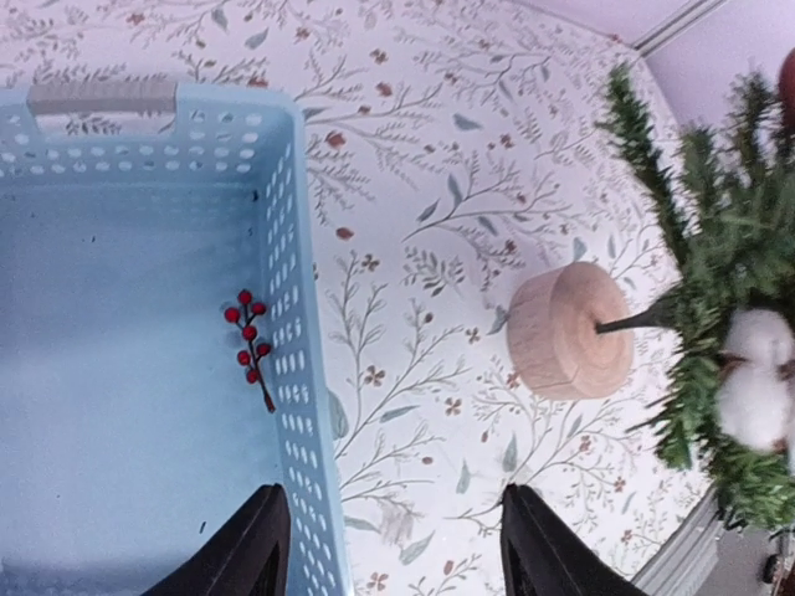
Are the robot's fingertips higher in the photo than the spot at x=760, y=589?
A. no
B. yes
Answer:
B
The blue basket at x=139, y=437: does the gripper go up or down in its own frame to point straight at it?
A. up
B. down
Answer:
B
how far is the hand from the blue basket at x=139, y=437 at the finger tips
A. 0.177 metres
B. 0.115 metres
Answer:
A
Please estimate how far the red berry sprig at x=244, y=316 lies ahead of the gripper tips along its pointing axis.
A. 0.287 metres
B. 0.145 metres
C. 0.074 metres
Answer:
B
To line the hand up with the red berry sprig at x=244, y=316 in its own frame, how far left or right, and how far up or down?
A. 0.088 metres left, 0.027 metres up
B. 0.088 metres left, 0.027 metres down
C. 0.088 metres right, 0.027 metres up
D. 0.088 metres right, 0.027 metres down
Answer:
B
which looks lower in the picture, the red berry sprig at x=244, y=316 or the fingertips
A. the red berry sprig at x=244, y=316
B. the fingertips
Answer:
B
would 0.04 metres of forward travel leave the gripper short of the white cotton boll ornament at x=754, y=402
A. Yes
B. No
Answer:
B
